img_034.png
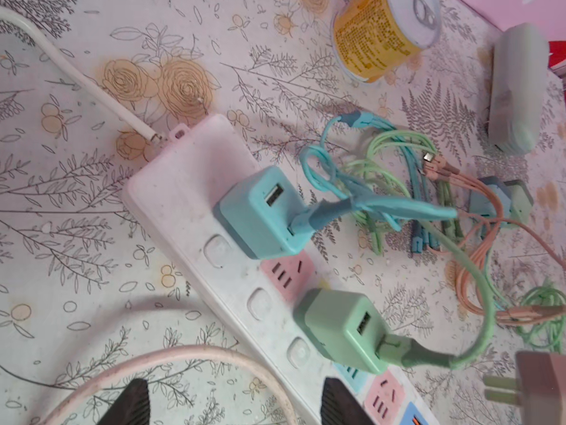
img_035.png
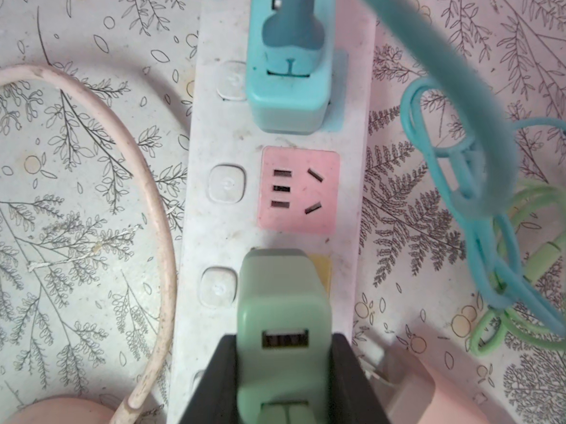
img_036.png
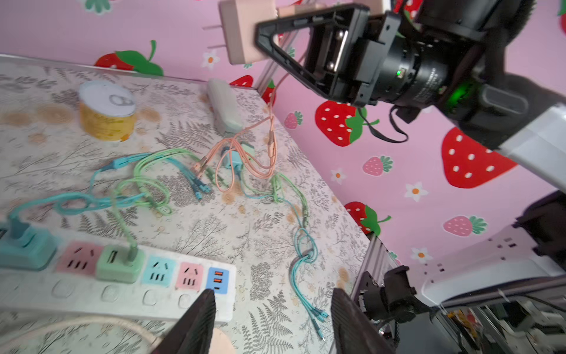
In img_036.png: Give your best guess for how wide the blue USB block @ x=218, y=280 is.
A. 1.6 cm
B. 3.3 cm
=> B
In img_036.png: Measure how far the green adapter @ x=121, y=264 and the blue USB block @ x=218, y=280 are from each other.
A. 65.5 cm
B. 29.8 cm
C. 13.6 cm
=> C
